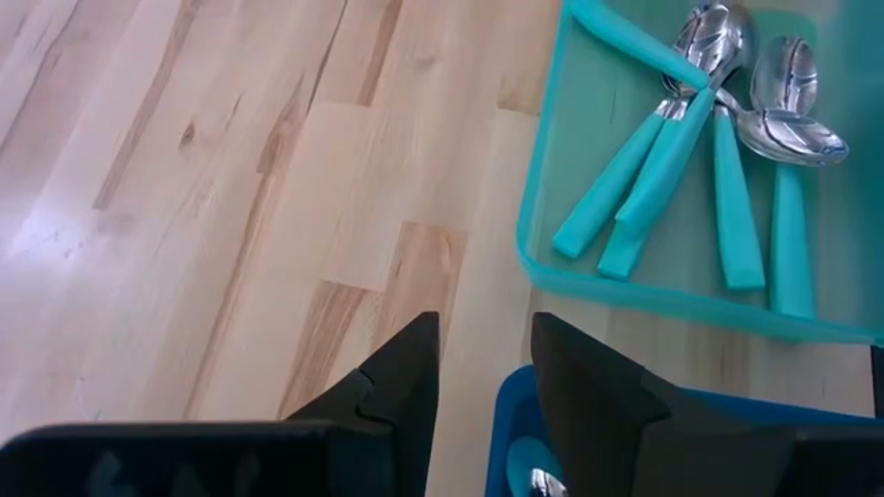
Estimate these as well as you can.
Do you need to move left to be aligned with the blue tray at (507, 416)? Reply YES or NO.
NO
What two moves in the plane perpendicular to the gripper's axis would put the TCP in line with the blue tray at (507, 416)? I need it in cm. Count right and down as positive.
(2.3, 11.2)
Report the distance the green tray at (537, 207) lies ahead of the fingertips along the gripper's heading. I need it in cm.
18.0
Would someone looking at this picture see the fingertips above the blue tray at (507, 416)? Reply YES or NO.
YES
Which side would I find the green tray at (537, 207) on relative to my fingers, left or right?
right
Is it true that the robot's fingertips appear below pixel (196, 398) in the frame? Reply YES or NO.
NO
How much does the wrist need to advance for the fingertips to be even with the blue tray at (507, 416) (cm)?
10.3
